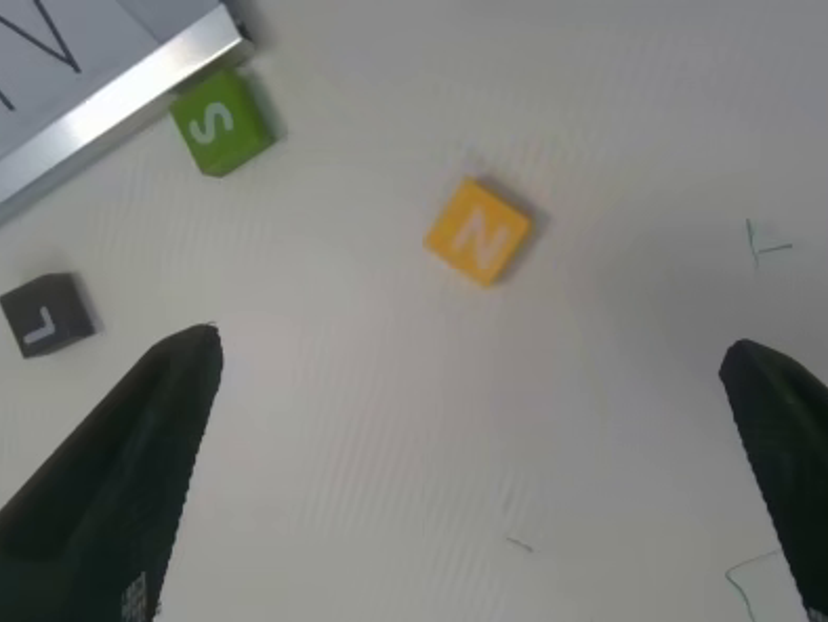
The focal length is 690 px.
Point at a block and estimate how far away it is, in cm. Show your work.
Position in the image: (215, 112)
Edges: (200, 83), (242, 163)
Span in the image = sqrt((242 - 200)^2 + (163 - 83)^2) = 90 px
Real span ≈ 3.3 cm
Distance from the camera = focal length * real span / span in the image = 690 * 3.3 / 90 = 25.3 cm
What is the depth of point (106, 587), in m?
0.080
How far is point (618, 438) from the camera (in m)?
0.266
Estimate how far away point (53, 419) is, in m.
0.324
